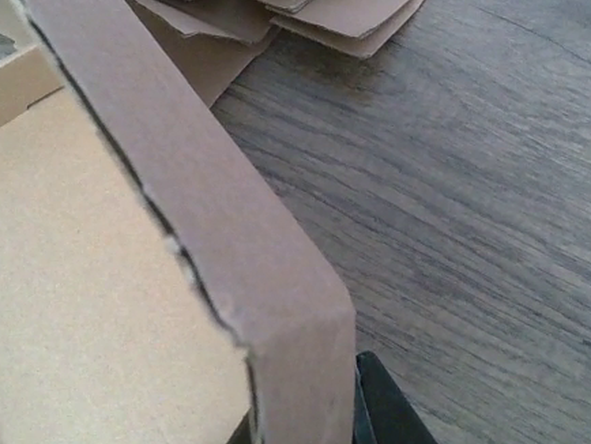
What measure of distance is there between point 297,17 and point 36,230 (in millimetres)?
159

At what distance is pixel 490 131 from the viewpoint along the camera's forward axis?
0.250m

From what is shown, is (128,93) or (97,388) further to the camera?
(97,388)

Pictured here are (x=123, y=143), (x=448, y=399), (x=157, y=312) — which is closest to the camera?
(x=123, y=143)

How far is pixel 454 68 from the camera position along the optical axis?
26.6 cm

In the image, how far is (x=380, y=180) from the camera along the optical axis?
9.72 inches

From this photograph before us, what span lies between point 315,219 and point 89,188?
4.22 inches

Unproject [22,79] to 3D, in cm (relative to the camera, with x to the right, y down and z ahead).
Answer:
(-13.1, -6.8, 25.5)

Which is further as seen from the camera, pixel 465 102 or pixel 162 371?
pixel 465 102

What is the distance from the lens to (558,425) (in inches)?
7.94

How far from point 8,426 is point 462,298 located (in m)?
0.190

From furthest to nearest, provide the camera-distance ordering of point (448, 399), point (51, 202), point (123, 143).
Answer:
point (51, 202) → point (448, 399) → point (123, 143)

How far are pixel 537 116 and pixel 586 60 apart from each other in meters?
0.044

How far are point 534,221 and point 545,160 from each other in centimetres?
3.2

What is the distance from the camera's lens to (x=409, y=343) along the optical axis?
21.9 cm

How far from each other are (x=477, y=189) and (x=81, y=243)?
0.181 m

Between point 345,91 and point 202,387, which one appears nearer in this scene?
point 202,387

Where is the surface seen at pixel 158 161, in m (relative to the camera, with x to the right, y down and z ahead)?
(-0.017, -0.008, 0.067)

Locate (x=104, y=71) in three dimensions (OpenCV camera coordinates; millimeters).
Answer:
(-26, -21, 73)

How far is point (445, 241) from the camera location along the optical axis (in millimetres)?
233

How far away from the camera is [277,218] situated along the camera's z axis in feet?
0.231

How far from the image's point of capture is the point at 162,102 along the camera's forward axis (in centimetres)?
7.5

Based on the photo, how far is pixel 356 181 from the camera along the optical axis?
248 millimetres
